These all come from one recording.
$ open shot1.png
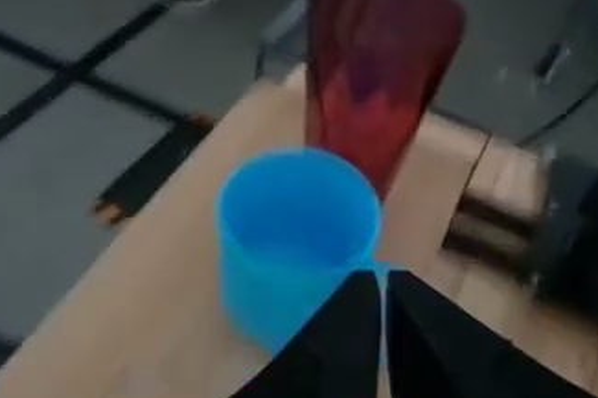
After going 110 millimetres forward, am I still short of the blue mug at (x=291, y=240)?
yes

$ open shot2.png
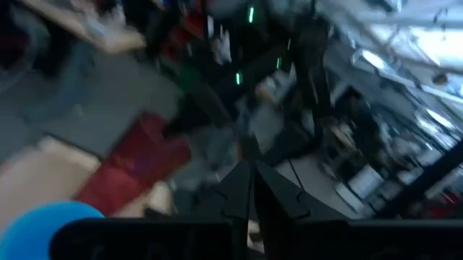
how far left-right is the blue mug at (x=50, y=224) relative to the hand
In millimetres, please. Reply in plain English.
To line the gripper up with the blue mug at (x=50, y=224), it needs to move 187 millimetres to the left.

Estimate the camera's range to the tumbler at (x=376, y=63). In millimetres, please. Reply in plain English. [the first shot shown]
The tumbler at (x=376, y=63) is at a depth of 324 millimetres.

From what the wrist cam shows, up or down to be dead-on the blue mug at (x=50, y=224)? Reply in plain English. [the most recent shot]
In my own camera frame, to point at the blue mug at (x=50, y=224) I have to go down.

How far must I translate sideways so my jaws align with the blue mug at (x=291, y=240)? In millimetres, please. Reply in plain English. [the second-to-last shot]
I need to move sideways to line up with the blue mug at (x=291, y=240), and the move is 38 millimetres to the left.

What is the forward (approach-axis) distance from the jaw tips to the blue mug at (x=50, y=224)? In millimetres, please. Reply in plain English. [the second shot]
Along where the gripper points, the separation between its tips and the blue mug at (x=50, y=224) is 82 millimetres.

